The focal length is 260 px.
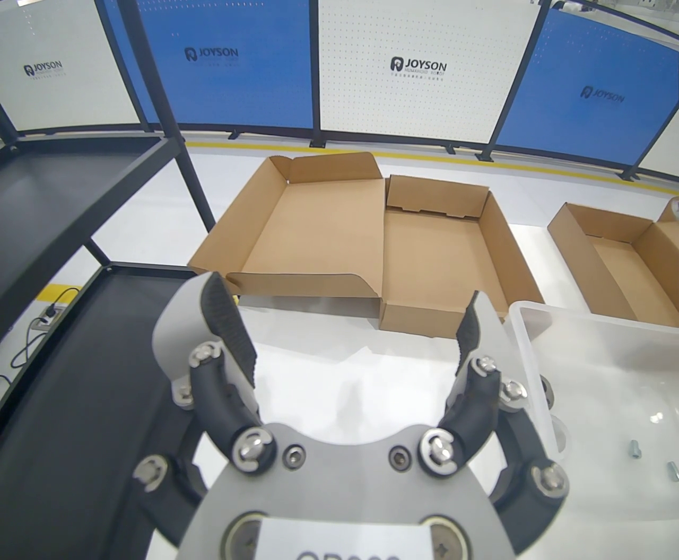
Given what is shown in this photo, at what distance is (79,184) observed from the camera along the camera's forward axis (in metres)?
0.317

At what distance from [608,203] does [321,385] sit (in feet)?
8.762

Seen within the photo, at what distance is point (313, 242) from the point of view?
1.338ft

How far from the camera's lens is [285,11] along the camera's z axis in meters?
1.433

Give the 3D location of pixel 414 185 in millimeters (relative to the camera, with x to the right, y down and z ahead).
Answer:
(160, -195, 516)

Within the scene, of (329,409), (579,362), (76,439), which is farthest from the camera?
(76,439)

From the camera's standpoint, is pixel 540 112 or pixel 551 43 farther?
pixel 540 112

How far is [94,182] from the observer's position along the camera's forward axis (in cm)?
32.2

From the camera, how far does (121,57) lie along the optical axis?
1426 millimetres

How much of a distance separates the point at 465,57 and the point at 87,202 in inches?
88.25

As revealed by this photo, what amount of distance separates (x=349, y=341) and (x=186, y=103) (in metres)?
2.333

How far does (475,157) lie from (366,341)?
2.453 meters

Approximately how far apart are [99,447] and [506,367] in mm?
612

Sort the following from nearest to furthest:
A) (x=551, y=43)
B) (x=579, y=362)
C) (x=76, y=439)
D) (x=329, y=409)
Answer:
(x=329, y=409), (x=579, y=362), (x=76, y=439), (x=551, y=43)

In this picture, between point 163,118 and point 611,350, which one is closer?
point 611,350

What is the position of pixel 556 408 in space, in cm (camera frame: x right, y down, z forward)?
(27.3, 15.8, 29.7)

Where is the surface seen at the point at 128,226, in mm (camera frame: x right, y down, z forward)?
(-1106, -290, 1300)

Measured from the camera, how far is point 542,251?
0.488m

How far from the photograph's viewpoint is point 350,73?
67.67 inches

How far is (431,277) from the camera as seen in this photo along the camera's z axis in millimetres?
433

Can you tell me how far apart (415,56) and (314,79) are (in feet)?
2.268

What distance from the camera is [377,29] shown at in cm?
151.1
